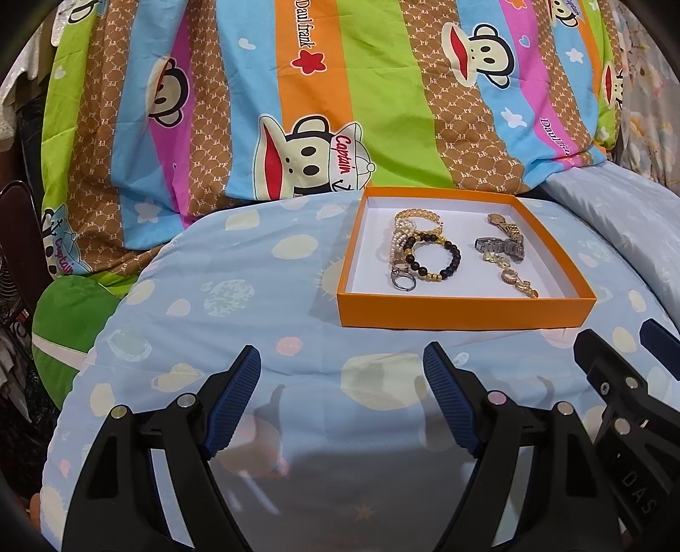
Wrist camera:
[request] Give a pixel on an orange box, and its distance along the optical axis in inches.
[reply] <463, 312>, 6.1 inches
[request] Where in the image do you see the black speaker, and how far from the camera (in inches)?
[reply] I can't see the black speaker here.
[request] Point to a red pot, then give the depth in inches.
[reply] This image doesn't seem to have a red pot in it.
